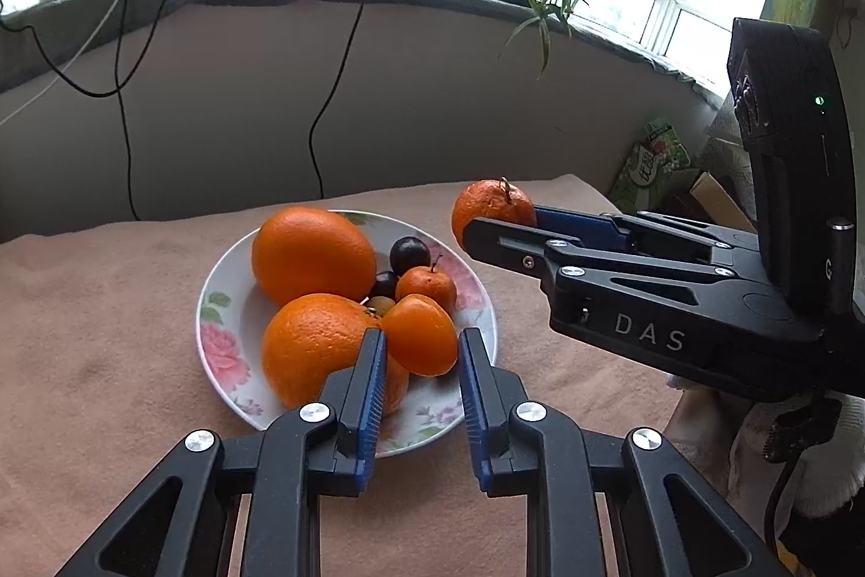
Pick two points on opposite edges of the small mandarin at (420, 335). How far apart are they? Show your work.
True size ≈ 2.8 cm
Opposite edges: (409, 294), (431, 376)
Size in the image = √((431 − 409)² + (376 − 294)²) = 85 px
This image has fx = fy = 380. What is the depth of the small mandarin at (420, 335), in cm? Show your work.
Depth = focal length × true size / size in the image = 380 × 2.8 / 85 = 12.5 cm
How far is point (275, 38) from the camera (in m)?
0.34
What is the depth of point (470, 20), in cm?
42.4
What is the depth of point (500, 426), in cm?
7.4
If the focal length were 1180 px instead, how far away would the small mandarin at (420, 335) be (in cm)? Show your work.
Depth = focal length × true size / size in the image = 1180 × 2.8 / 85 = 38.9 cm
